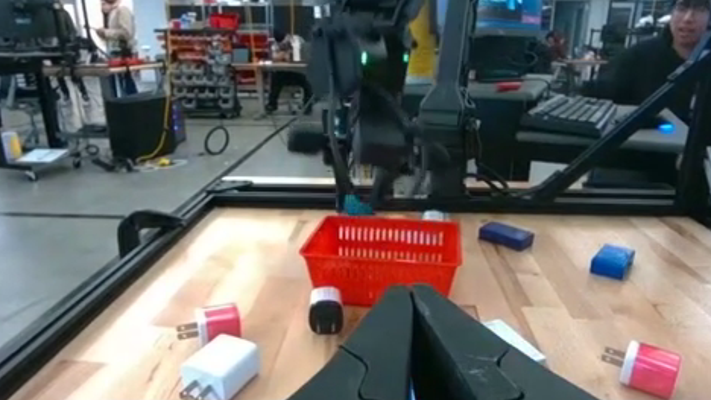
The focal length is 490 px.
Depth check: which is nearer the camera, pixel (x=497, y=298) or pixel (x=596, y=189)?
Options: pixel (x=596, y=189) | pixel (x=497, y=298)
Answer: pixel (x=497, y=298)
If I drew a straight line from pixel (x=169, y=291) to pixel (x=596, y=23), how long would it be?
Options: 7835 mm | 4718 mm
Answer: 4718 mm
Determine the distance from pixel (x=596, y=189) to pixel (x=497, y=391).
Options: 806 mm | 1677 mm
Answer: 806 mm
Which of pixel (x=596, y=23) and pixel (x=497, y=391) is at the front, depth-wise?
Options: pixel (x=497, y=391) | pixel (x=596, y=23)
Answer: pixel (x=497, y=391)
